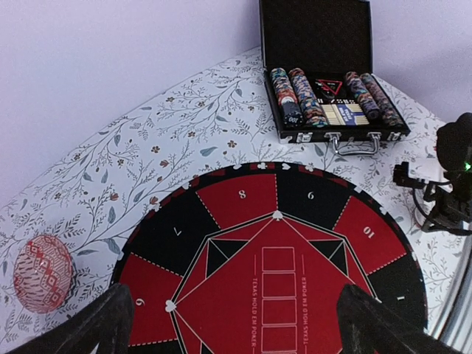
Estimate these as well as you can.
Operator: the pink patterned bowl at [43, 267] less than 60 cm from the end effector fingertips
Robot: Yes.
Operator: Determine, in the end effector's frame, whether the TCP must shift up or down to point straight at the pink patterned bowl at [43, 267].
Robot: Down.
